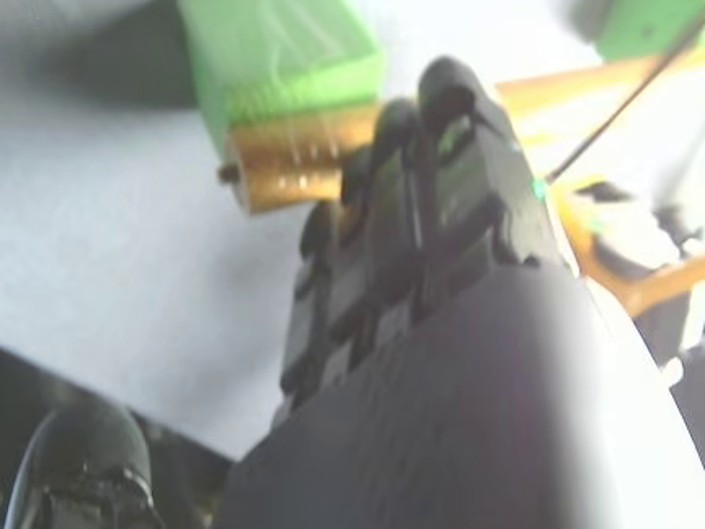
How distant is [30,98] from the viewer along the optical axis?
21.5 cm

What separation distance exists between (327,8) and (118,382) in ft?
1.08

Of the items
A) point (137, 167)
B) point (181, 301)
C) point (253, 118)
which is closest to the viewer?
point (253, 118)

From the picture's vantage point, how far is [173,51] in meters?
0.23

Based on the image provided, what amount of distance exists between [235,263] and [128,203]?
3.71 inches

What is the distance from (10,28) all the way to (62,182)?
0.08 metres

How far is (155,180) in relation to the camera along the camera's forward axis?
27.4 centimetres

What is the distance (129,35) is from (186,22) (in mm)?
30

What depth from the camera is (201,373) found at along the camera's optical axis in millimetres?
458

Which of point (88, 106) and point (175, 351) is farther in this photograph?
point (175, 351)

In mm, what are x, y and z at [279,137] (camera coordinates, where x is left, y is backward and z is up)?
(25, -184, 43)

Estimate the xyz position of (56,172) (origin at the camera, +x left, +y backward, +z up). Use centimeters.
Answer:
(13.6, -24.6, 4.2)

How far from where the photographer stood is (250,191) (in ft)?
0.59

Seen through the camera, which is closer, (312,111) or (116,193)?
(312,111)

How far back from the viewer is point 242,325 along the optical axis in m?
0.42

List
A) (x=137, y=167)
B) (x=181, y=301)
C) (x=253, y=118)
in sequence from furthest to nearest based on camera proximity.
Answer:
1. (x=181, y=301)
2. (x=137, y=167)
3. (x=253, y=118)

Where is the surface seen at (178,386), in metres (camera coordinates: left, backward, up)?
(0.152, -0.461, -0.106)

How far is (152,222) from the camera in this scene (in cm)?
29.7

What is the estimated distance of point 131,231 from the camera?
0.968 feet

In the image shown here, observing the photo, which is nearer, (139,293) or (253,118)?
(253,118)

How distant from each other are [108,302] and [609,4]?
13.49 inches

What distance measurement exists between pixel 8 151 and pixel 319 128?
5.54 inches

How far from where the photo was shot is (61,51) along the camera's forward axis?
0.678 ft
